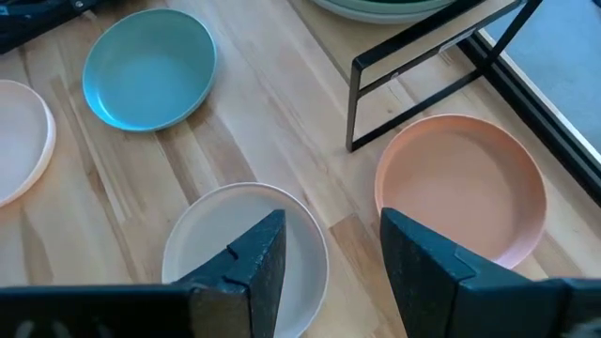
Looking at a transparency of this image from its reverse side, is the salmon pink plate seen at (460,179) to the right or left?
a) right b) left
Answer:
b
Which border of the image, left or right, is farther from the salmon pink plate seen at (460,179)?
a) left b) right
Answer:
a
